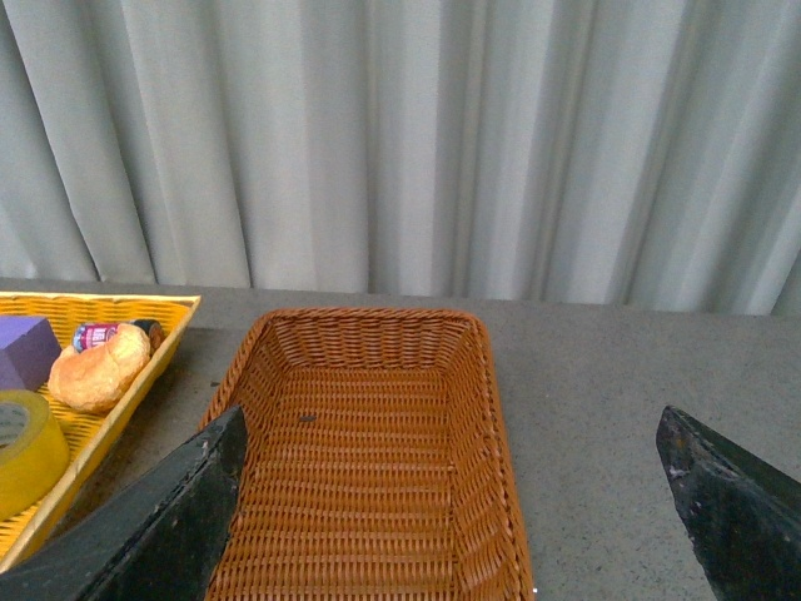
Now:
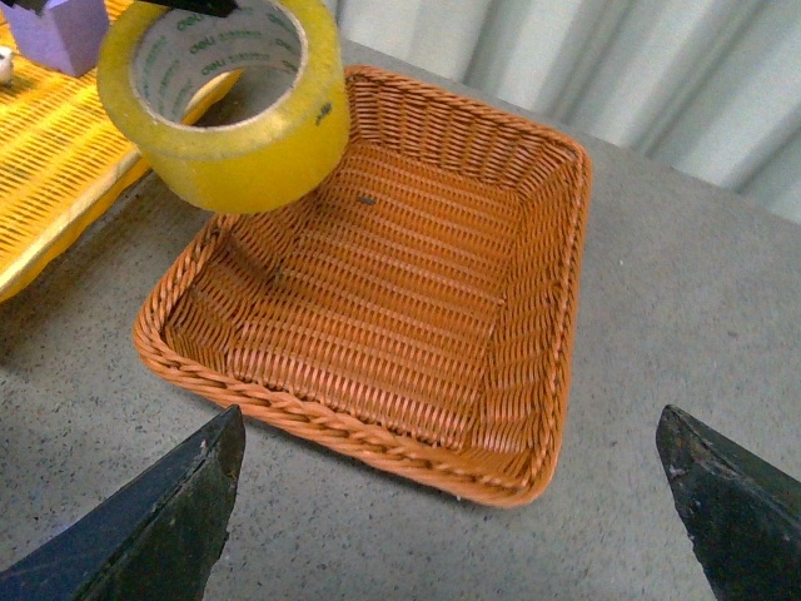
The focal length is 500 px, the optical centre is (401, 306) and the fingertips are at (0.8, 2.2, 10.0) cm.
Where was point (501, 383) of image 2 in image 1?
[470, 546]
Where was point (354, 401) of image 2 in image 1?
out of view
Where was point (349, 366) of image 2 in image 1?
[328, 580]
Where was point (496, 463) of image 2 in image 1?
out of view
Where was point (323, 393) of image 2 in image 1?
out of view
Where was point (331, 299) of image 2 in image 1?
[295, 520]
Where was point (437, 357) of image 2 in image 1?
[407, 542]
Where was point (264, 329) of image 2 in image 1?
[237, 572]
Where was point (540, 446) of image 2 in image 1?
[514, 595]
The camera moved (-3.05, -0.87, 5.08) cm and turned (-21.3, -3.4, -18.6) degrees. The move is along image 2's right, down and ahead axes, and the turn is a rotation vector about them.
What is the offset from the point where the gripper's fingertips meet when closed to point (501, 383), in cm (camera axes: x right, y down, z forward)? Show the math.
Same point in image 1: (470, 546)
Lens distortion: small
With the camera's turn undone = (470, 546) rotated by (21.3, 3.4, 18.6) degrees = (447, 360)
Parallax in x = 447 - 501 = -54 px
Pixels from centre = 447 - 401 = 46 px
Depth = (focal length * move right - pixels from centre * move ahead) / parallax = (500 * (-3.05) - 46 * 5.08) / (-54) = (-1525 - 233.68) / (-54) = -1758.68 / (-54) = 32.6 cm
Right of the camera = (x - centre x) * depth / focal length = (501 - 401) * 32.6 / 500 = 6.5 cm
Down from the camera = (y - centre y) * depth / focal length = (383 - 306) * 32.6 / 500 = 5.0 cm
From the fingertips = (right, down, depth) - fingertips = (6.5, 5.0, 32.6) - (0.8, 2.2, 10.0) = (5.7, 2.8, 22.6) cm
Is that point where the fingertips would close? no
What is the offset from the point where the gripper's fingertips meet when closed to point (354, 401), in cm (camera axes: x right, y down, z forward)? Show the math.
Same point in image 1: out of view, so can't triangulate
Estimated depth: about 31.6 cm
Right of the camera = (x - centre x) * depth / focal length = (354 - 401) * 31.6 / 500 = -3.0 cm
Down from the camera = (y - centre y) * depth / focal length = (401 - 306) * 31.6 / 500 = 6.0 cm
From the fingertips = (right, down, depth) - fingertips = (-3.0, 6.0, 31.6) - (0.8, 2.2, 10.0) = (-3.8, 3.8, 21.6) cm
Is that point where the fingertips would close? no
